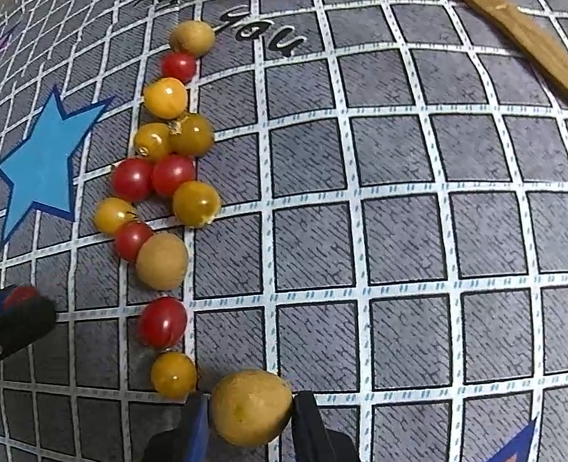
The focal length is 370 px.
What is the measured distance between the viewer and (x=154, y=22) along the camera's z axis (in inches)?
8.78

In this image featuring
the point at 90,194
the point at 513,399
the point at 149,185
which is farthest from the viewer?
the point at 90,194

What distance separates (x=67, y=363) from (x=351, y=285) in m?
0.157

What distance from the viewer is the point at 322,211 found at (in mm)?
156

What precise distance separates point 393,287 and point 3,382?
246mm

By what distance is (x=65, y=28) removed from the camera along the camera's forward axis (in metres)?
0.266

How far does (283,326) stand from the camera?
0.480 feet

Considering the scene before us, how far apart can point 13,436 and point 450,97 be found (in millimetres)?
326

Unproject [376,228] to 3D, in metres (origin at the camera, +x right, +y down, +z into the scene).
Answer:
(0.038, -0.002, 0.150)

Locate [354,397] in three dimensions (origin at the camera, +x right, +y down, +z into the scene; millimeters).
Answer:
(29, 64, 132)

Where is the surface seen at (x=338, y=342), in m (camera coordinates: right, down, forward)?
(0.022, 0.043, 0.140)

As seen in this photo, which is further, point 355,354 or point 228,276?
point 228,276

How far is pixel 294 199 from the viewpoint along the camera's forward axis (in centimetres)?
16.1

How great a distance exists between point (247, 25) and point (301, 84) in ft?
0.207

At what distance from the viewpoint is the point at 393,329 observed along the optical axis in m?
0.137

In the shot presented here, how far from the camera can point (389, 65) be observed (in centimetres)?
17.0

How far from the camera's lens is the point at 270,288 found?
0.152 meters

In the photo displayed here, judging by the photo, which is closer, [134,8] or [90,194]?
[90,194]

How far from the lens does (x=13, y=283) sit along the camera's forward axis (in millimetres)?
194

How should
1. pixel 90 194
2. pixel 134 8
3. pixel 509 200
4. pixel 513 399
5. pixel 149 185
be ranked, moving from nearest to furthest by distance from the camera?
pixel 513 399 < pixel 509 200 < pixel 149 185 < pixel 90 194 < pixel 134 8

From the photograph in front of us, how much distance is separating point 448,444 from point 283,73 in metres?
0.190

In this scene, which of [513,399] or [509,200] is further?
[509,200]

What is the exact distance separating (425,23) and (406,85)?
0.175ft
